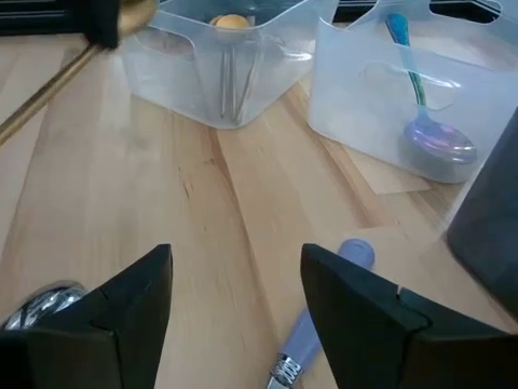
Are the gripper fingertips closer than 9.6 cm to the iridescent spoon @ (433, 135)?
No.

